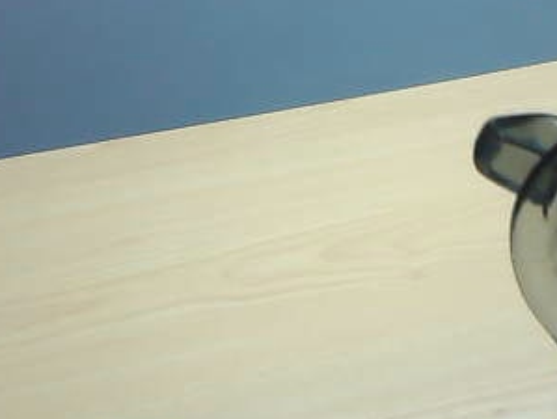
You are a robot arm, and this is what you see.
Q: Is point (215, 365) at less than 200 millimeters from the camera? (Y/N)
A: N
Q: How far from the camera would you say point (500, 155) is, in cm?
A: Maybe 19.6 centimeters.
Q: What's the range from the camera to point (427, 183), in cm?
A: Estimated at 63.8 centimeters.
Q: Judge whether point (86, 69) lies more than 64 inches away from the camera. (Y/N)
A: N
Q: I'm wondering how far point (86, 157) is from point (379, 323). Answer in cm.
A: 29.8 centimeters or so.
